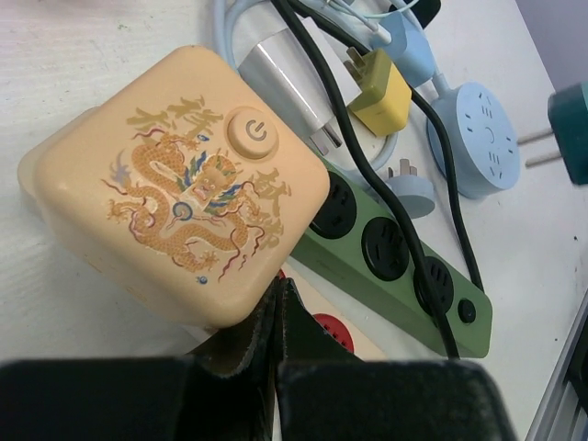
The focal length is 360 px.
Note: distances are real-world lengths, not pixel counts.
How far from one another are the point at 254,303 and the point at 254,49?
0.153m

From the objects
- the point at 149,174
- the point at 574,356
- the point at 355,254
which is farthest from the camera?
the point at 574,356

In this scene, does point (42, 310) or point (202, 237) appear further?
point (42, 310)

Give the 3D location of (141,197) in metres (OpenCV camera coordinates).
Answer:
(-0.031, -0.005, 0.070)

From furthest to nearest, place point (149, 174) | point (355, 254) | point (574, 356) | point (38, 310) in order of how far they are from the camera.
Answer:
1. point (574, 356)
2. point (355, 254)
3. point (38, 310)
4. point (149, 174)

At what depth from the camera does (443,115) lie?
29.4 cm

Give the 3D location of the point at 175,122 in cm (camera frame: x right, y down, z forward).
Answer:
(-2.7, -2.2, 7.8)

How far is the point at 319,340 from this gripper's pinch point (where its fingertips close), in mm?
66

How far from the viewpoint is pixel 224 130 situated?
0.275 feet

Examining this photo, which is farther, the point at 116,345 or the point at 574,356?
the point at 574,356

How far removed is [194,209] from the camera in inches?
2.94

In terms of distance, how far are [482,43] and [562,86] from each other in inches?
10.13

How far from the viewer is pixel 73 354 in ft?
0.431

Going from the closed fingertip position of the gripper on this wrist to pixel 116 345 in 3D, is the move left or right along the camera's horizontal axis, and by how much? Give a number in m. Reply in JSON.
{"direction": "left", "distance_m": 0.064}

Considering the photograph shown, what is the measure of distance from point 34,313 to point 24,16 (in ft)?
0.402

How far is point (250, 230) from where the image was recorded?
0.081m

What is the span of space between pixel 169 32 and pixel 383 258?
0.165 meters

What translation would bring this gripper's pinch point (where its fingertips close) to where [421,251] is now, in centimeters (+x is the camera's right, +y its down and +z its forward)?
(7.8, -0.8, 5.7)

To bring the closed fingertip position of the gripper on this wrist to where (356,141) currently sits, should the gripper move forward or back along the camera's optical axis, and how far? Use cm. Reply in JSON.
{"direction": "forward", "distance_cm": 6.3}

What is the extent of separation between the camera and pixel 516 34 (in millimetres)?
482

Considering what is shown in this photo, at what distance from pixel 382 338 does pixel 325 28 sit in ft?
0.676

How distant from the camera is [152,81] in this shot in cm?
7.9

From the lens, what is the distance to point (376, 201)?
22.4 centimetres

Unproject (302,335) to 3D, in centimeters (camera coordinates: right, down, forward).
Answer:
(0.1, 2.7, 8.7)

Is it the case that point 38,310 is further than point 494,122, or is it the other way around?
point 494,122

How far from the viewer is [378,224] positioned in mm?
200

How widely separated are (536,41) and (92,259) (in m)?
0.712
